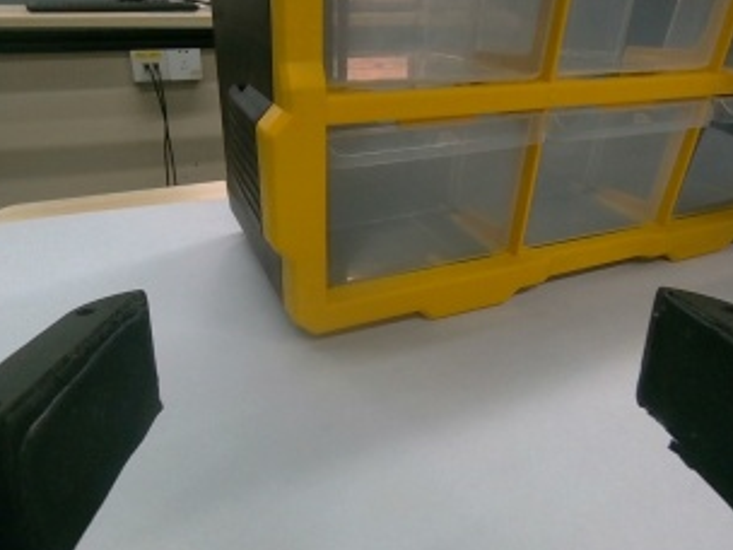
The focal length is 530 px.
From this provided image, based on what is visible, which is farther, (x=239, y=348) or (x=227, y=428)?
(x=239, y=348)

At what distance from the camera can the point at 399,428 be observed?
22.1cm

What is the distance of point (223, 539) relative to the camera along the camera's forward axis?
6.77 inches

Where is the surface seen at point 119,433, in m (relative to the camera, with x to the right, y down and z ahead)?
(-0.037, 0.024, 0.076)

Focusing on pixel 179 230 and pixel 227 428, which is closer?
pixel 227 428

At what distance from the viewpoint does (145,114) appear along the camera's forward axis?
1.456 m

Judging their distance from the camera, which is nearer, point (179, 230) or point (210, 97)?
point (179, 230)

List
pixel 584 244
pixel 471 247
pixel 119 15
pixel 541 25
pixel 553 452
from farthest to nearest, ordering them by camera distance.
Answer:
pixel 119 15
pixel 584 244
pixel 471 247
pixel 541 25
pixel 553 452

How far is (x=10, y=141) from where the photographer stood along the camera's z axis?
1.360 m

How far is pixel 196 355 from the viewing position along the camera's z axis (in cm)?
25.4

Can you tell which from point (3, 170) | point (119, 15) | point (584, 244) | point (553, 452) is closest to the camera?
point (553, 452)

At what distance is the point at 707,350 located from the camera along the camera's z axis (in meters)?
0.077

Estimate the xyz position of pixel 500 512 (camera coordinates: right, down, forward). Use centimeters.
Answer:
(4.7, 8.5, 18.7)

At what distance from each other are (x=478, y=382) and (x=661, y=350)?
166 millimetres

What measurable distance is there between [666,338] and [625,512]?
137 mm

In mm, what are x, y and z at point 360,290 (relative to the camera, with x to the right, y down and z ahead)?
(-3, 8, 269)

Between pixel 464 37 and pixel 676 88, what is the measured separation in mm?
136

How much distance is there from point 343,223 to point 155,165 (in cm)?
144.8

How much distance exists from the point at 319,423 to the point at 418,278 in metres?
0.099

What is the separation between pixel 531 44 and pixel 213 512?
241 millimetres

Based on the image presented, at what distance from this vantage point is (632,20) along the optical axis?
0.875 ft

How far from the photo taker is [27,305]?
28.5cm

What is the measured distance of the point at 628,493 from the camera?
0.197m
